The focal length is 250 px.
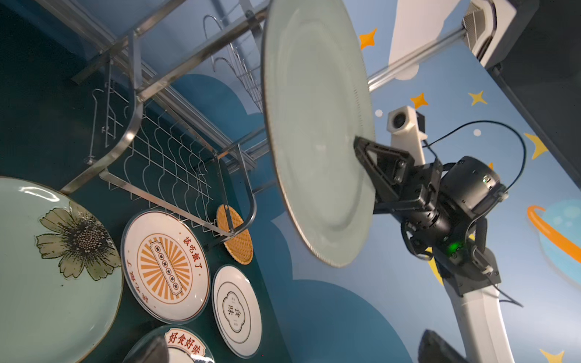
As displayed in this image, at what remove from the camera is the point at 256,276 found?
0.747 metres

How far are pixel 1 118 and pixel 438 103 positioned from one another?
101.4 cm

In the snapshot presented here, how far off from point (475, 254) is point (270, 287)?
660 millimetres

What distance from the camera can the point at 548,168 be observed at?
0.709 metres

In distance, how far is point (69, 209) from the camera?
31.1 centimetres

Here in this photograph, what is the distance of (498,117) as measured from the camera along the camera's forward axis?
2.570 feet

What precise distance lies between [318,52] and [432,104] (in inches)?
31.33

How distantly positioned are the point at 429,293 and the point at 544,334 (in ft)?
0.907

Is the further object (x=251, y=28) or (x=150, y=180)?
(x=150, y=180)

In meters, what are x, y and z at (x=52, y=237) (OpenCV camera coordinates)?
(-0.277, 0.061, 0.288)

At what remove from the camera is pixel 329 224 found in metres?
0.203

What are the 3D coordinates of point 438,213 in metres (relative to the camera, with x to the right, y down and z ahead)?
(0.195, 0.041, 0.323)

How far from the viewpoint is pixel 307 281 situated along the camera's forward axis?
0.812m

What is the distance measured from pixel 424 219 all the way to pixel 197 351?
399mm

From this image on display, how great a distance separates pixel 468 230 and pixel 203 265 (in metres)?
0.471

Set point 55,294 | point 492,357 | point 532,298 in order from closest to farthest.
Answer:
point 55,294
point 492,357
point 532,298

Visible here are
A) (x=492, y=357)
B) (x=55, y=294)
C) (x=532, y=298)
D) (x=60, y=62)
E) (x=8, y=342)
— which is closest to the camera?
(x=8, y=342)

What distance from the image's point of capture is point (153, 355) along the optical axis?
7.7 centimetres

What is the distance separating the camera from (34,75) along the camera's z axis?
37.7cm

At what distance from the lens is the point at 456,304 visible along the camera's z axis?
35.9 cm

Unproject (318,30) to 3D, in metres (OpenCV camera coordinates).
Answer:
(0.022, -0.112, 0.209)

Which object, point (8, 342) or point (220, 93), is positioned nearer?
point (8, 342)

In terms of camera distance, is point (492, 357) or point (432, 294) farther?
point (432, 294)
